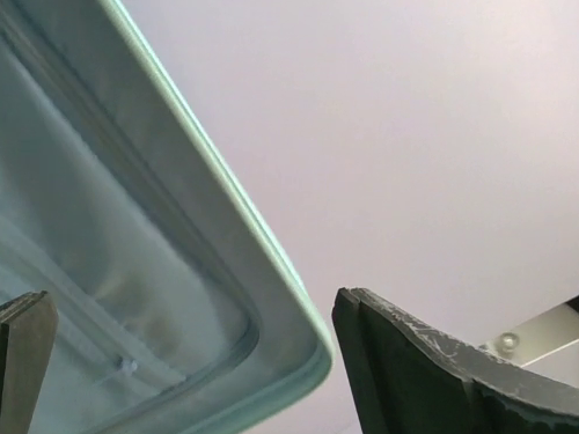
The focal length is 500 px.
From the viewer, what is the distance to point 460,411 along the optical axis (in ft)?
0.267

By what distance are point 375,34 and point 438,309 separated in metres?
0.551

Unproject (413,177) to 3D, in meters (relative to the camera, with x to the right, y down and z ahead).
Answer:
(0.166, -0.054, 0.705)

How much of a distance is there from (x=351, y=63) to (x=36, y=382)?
498mm

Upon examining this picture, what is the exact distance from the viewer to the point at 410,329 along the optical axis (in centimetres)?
11.1

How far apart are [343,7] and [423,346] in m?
0.479

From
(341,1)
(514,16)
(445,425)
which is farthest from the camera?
(514,16)

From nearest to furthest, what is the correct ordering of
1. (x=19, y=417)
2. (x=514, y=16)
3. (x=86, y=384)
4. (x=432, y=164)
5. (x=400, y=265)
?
(x=19, y=417), (x=86, y=384), (x=514, y=16), (x=432, y=164), (x=400, y=265)

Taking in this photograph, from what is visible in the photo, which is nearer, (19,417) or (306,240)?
(19,417)

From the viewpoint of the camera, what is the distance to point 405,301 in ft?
2.852

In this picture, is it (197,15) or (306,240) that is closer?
(197,15)

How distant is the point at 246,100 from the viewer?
52.0 cm

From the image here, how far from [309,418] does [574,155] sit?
636 mm

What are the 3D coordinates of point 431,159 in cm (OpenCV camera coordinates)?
(18.8, -7.8, 70.1)

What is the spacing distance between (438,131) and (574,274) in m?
0.616

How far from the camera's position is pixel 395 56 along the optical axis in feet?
1.898

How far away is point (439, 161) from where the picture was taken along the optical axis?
71.1cm

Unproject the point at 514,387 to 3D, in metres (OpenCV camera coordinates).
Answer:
(0.034, 0.026, 0.080)

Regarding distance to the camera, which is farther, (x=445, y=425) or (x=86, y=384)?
(x=86, y=384)

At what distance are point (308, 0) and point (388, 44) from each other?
0.118 meters

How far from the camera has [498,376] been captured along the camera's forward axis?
0.283 ft

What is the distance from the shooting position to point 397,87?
0.605m

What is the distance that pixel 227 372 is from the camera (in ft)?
1.109
